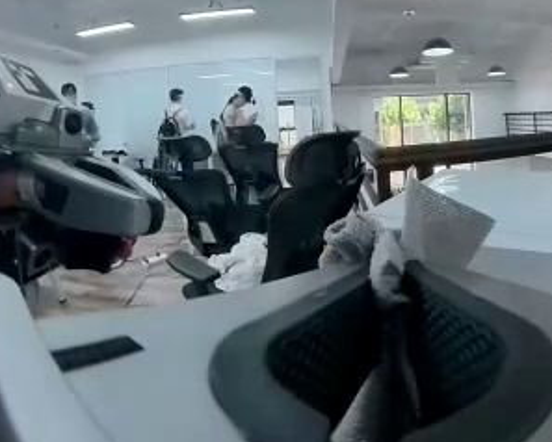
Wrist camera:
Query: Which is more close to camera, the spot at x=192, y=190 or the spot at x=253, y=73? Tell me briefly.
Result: The spot at x=192, y=190 is the nearer one.
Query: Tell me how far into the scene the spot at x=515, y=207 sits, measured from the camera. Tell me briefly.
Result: I'd estimate 0.24 metres.
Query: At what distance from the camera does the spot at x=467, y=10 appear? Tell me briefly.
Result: Its depth is about 3.67 metres.
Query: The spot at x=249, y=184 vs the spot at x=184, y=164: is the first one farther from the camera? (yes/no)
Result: Yes
